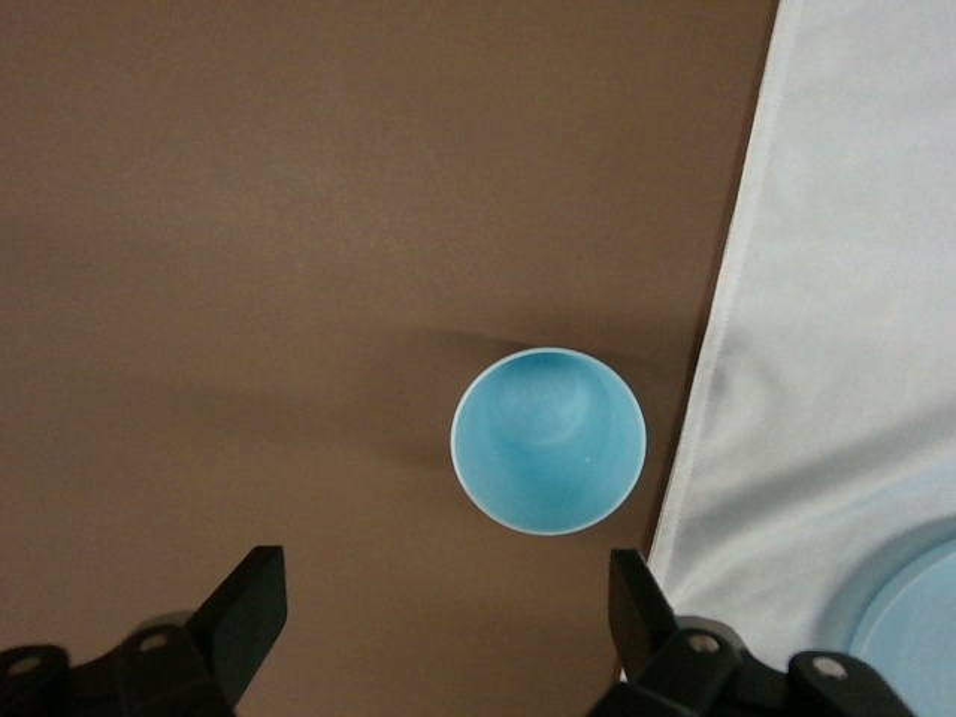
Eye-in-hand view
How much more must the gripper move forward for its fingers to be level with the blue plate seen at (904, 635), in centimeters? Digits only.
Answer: 14.7
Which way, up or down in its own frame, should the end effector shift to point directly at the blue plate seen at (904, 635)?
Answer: down
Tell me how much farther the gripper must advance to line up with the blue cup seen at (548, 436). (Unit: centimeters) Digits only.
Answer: 15.0
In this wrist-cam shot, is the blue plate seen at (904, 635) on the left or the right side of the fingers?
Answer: right
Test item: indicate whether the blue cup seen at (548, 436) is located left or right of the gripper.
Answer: right
